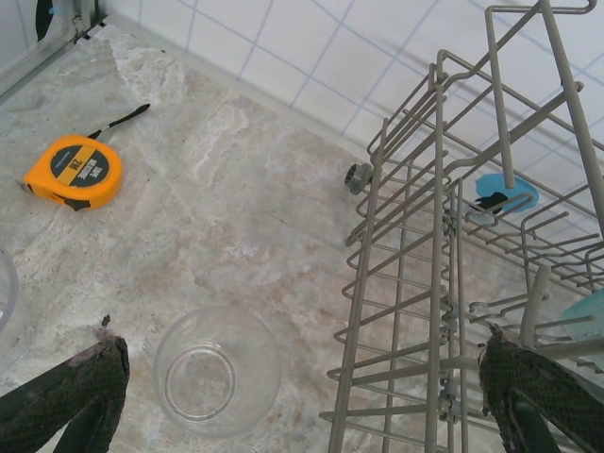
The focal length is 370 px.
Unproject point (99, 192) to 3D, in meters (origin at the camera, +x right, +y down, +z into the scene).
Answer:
(-0.159, -0.028, 0.291)

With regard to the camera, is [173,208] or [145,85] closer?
[173,208]

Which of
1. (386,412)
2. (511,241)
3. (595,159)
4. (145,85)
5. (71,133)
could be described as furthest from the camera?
(511,241)

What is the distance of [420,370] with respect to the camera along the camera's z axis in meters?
0.180

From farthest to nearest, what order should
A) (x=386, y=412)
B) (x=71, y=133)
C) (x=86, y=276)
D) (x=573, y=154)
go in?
(x=573, y=154) → (x=71, y=133) → (x=86, y=276) → (x=386, y=412)

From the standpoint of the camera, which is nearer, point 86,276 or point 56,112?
point 86,276

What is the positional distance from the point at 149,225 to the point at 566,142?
1.494 ft

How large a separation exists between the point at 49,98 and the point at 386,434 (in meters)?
0.405

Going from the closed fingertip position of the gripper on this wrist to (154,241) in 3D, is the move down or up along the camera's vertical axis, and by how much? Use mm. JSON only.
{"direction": "up", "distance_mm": 22}

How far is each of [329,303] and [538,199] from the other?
1.120 feet

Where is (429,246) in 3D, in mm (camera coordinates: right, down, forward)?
(149, 21, 428)

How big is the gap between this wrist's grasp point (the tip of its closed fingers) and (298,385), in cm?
22.6

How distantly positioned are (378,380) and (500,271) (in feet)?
1.071

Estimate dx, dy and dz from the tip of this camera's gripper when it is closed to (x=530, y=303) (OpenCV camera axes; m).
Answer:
(0.090, -0.003, 0.050)

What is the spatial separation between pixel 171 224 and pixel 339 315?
17.3cm

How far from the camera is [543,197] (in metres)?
0.485

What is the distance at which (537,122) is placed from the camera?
18.3 centimetres

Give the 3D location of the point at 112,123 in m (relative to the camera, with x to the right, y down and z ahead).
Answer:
(-0.174, -0.097, 0.340)

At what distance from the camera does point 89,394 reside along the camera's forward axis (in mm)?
79

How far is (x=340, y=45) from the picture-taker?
39.9 cm

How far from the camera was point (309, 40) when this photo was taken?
0.403 m

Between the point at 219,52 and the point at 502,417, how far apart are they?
463 millimetres

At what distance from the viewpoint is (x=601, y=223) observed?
129mm

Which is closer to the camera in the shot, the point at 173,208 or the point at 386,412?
the point at 386,412

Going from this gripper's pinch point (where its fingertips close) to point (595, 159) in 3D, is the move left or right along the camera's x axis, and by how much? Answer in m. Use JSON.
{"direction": "right", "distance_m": 0.113}

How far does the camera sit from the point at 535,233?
533 mm

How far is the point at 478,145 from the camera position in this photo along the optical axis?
45.3 centimetres
